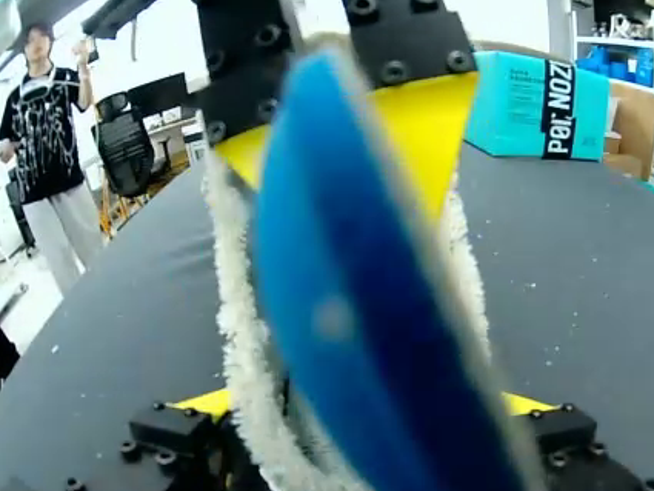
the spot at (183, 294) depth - 196 millimetres
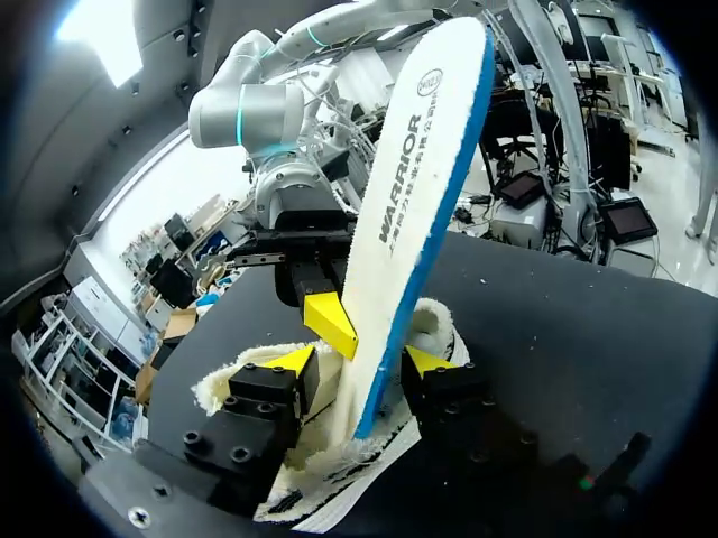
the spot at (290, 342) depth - 268 millimetres
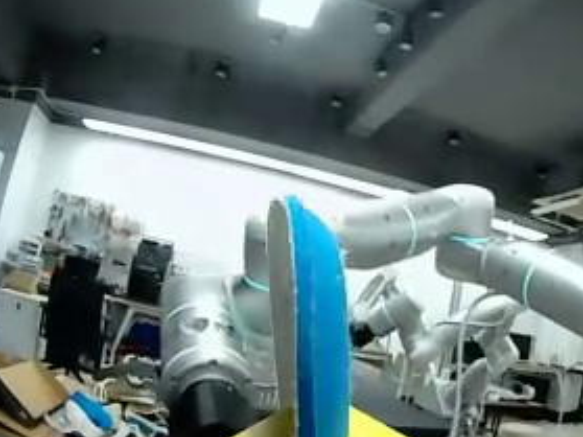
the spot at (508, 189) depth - 5005 millimetres
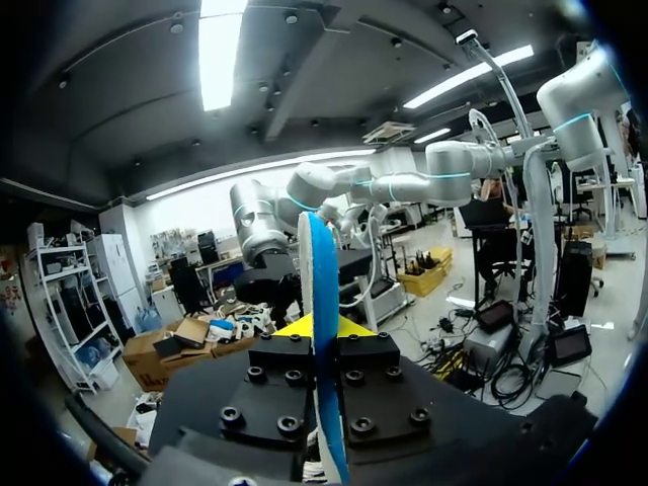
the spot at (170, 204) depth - 3898 millimetres
